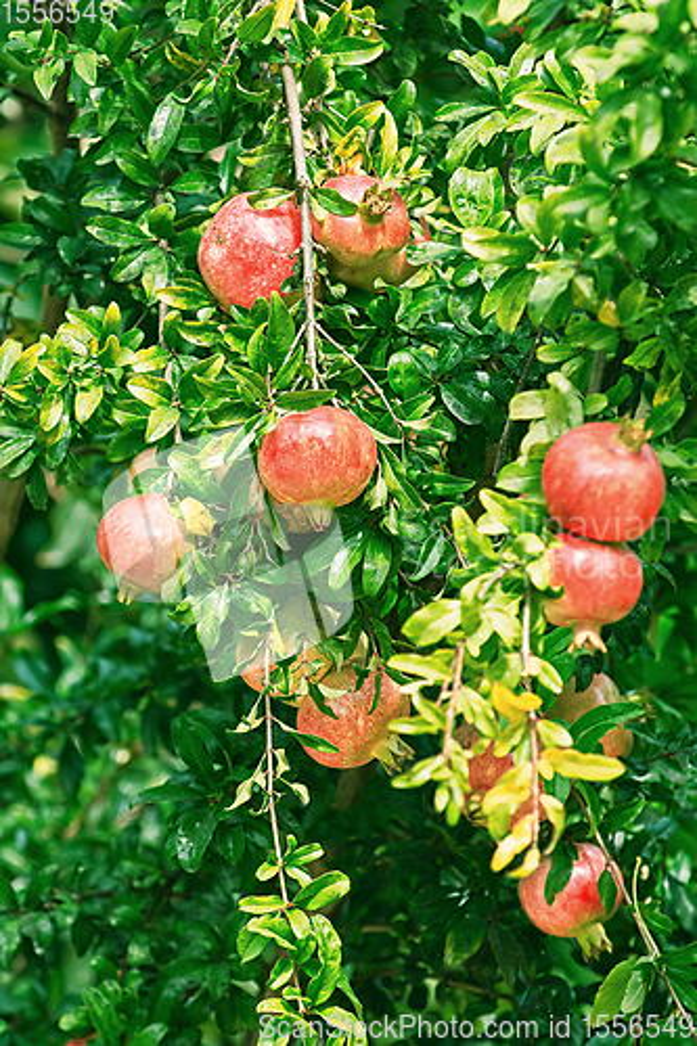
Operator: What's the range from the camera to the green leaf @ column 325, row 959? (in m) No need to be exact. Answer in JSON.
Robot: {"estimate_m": 1.04}
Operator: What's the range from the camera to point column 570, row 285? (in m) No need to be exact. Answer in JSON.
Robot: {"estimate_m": 0.96}
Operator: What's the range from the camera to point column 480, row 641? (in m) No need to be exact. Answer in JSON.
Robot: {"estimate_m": 0.90}
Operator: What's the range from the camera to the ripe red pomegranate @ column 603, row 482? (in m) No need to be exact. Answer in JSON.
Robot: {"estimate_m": 0.91}
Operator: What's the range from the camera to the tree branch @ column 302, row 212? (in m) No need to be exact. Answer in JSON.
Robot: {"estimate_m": 1.08}
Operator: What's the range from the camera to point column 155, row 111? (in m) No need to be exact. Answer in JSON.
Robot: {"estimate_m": 1.24}
